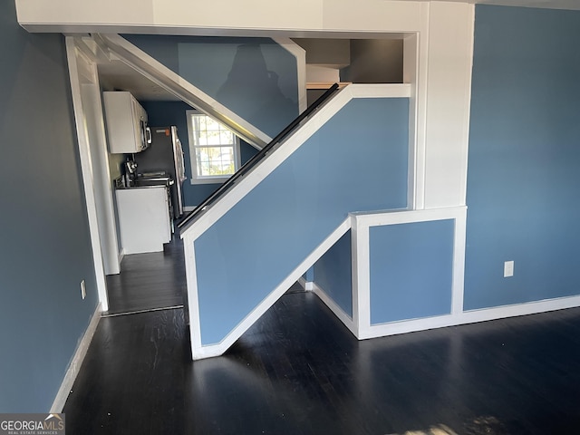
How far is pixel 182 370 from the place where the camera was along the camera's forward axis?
2.63 metres

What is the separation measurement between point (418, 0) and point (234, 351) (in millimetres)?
2597

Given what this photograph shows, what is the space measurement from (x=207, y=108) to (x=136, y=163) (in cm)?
382

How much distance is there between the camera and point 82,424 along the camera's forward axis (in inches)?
84.0

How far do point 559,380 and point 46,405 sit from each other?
9.22 feet

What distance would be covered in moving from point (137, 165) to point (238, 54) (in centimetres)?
432

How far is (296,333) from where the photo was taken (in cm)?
308

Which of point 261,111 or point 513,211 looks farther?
point 261,111

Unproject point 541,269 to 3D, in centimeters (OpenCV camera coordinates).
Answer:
(198, 41, 324)

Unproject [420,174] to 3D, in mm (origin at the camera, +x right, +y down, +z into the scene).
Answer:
(908, -301, 2875)

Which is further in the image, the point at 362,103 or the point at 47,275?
the point at 362,103

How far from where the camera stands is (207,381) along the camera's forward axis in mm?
2500

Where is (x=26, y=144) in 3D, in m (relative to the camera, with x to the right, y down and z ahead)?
(-1.34, -0.37, 2.09)

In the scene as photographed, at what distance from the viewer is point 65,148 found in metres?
2.87

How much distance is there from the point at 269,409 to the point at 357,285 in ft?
3.48

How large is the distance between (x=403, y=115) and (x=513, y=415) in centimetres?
191

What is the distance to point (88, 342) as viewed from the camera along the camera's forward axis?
301 cm

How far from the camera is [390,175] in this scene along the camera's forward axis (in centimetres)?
292

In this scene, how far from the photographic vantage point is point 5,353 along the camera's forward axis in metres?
1.66

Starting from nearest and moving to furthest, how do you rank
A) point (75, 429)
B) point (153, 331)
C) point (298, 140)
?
1. point (75, 429)
2. point (298, 140)
3. point (153, 331)

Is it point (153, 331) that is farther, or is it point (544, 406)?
point (153, 331)

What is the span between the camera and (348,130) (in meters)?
2.78

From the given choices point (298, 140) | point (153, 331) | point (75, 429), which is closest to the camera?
point (75, 429)
